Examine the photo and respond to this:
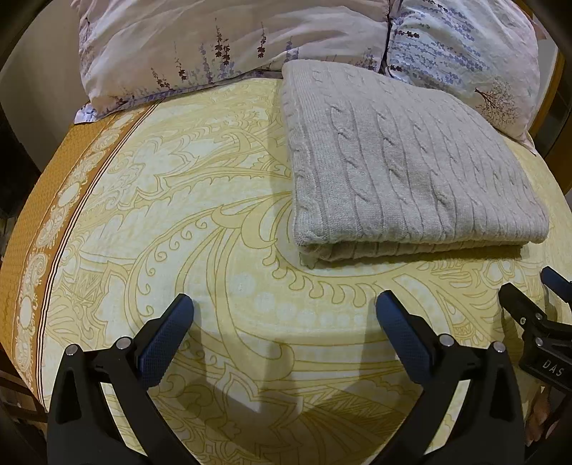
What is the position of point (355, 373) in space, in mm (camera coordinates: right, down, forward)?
(34, 69, 87)

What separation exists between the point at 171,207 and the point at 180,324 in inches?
3.39

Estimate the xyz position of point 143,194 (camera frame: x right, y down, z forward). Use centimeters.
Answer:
(-11.3, -3.0, 14.8)

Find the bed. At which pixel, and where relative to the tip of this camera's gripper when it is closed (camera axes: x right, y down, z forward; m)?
(215, 222), offset (-0.043, -0.041, 0.002)

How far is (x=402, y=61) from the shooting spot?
0.200 meters

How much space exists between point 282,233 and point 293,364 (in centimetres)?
7.2

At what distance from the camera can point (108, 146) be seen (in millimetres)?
201

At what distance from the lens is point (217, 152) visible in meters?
0.168

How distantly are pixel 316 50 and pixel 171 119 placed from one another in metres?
0.198

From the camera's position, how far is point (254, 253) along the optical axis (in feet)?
0.399

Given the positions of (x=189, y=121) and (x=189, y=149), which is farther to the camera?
(x=189, y=121)

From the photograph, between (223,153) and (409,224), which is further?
(223,153)

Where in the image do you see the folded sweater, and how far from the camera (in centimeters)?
(410,171), 10.4 centimeters

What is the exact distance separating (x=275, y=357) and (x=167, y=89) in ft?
1.144

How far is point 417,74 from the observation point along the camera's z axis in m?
0.203

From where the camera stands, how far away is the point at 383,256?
118 millimetres

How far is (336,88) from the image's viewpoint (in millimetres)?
127

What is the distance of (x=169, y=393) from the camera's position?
8.0 cm

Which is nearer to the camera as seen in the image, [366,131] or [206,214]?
[366,131]
